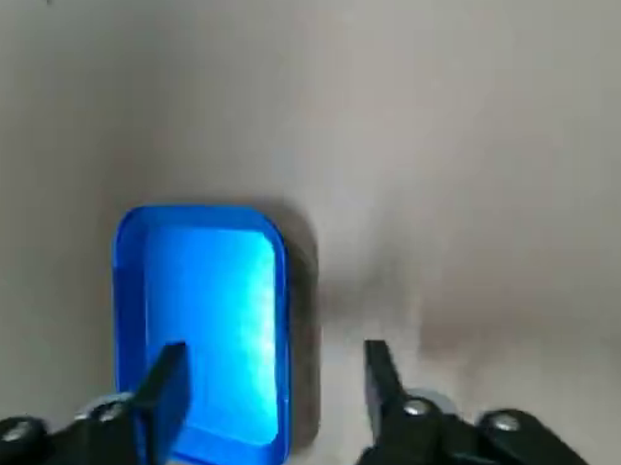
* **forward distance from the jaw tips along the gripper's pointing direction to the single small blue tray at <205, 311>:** 0.056 m
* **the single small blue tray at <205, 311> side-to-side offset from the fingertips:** left 0.036 m
